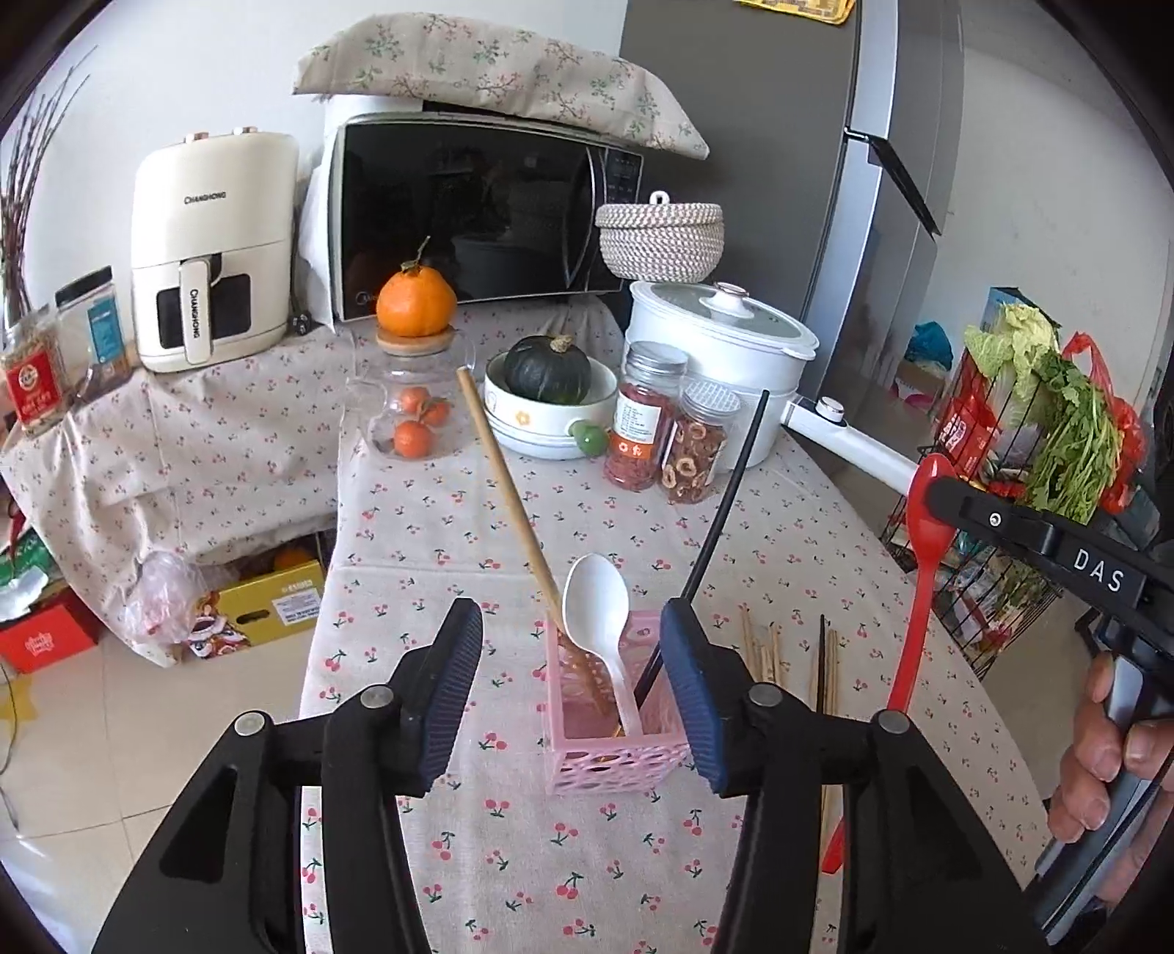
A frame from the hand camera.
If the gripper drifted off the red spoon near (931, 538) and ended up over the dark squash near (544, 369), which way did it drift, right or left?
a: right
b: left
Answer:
b
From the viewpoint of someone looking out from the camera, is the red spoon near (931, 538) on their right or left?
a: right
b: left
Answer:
a
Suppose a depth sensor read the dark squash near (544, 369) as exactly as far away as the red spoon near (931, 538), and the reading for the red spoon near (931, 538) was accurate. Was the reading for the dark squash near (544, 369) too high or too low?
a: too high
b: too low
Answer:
b
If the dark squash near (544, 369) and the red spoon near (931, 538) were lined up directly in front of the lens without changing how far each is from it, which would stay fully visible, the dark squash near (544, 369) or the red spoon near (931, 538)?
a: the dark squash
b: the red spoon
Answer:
b
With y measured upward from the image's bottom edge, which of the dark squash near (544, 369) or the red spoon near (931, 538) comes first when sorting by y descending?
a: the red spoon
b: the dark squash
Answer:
b
